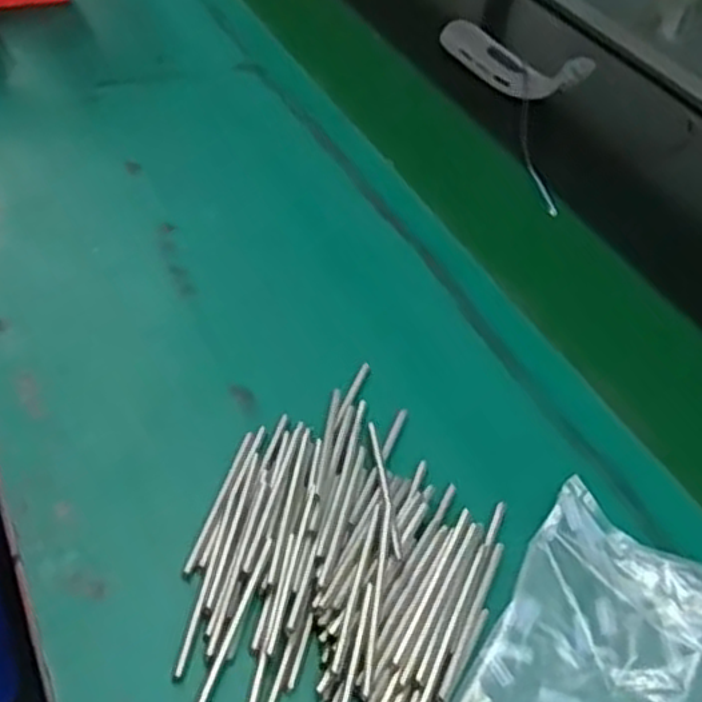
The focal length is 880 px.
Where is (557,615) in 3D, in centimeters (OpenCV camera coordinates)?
(11.0, 14.2, 48.4)

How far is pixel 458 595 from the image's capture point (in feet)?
1.57

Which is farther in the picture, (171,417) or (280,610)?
(171,417)

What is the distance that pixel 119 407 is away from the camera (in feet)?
1.83

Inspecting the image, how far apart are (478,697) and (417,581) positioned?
6.5 cm

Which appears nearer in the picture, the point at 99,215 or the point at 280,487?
the point at 280,487

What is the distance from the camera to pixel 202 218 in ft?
2.31

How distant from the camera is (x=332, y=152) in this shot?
79.7 cm

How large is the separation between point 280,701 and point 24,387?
0.26 metres

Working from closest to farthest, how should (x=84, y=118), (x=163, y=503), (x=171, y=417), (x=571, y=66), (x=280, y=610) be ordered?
(x=280, y=610) → (x=163, y=503) → (x=171, y=417) → (x=84, y=118) → (x=571, y=66)

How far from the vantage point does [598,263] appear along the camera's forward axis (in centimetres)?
78.6

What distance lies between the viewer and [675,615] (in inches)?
18.89

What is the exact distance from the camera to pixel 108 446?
0.53 metres

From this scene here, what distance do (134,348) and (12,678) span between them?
0.27 meters

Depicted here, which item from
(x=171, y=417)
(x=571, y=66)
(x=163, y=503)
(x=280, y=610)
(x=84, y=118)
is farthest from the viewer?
(x=571, y=66)

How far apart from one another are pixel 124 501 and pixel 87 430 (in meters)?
0.06

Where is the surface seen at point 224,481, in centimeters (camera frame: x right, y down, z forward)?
(-7.5, 7.7, 51.9)

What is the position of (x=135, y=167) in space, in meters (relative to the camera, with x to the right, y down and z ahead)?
(-0.185, -0.158, 0.741)

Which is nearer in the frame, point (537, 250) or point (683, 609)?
point (683, 609)

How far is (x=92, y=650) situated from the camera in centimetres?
43.7

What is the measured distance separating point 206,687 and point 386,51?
75.2 cm

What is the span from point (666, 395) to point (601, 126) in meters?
0.30

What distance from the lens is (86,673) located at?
1.404 ft
